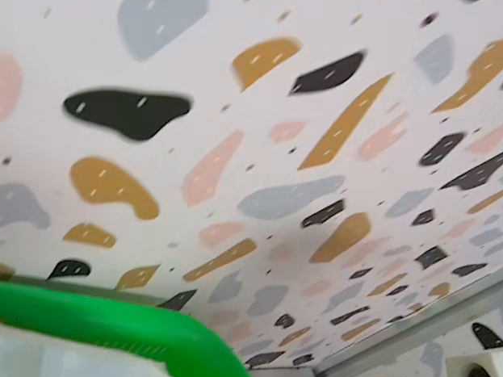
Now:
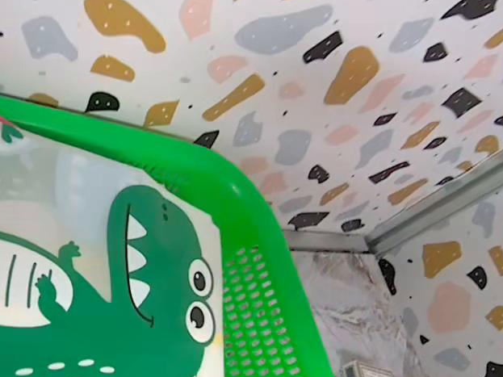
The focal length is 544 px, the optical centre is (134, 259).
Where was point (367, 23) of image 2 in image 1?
[373, 192]
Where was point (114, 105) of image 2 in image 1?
[84, 271]
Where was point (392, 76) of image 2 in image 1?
[380, 237]
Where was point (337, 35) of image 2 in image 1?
[341, 202]
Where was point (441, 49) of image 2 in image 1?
[430, 215]
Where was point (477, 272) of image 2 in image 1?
out of view
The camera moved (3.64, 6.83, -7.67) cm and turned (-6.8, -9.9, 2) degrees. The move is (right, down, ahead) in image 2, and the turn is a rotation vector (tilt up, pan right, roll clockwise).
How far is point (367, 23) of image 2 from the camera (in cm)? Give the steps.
Same point in image 1: (373, 192)
Lens distortion: small, but non-square pixels can throw off triangulation
Estimated depth ~ 36.6 cm
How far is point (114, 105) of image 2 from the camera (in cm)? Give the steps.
Same point in image 1: (84, 271)
Lens distortion: small, but non-square pixels can throw off triangulation
Estimated depth ~ 37.0 cm
